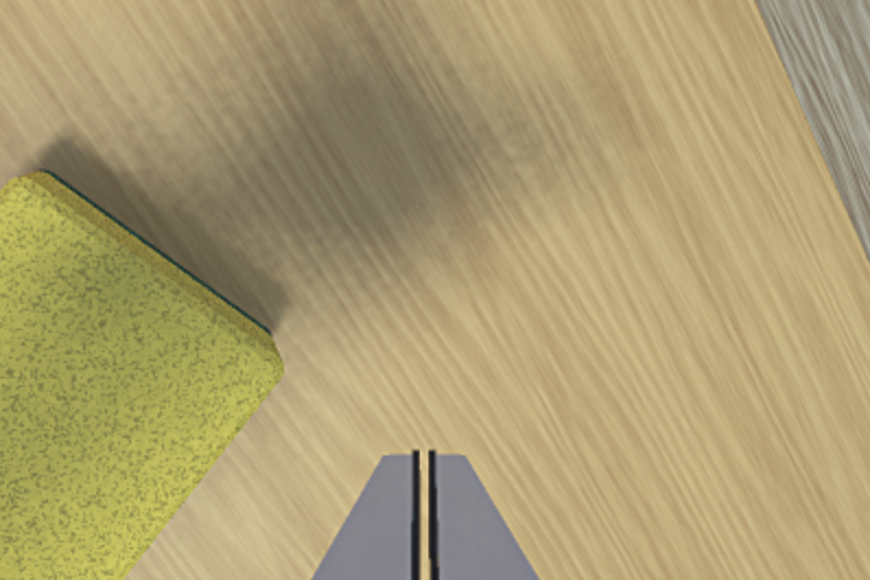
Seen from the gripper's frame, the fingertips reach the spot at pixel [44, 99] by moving 0.09 m to the left, 0.03 m up and 0.11 m forward.
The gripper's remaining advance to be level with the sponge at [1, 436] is 0.05 m.
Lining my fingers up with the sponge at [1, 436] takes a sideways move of 0.09 m to the left.
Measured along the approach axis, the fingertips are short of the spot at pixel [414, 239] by 0.12 m.
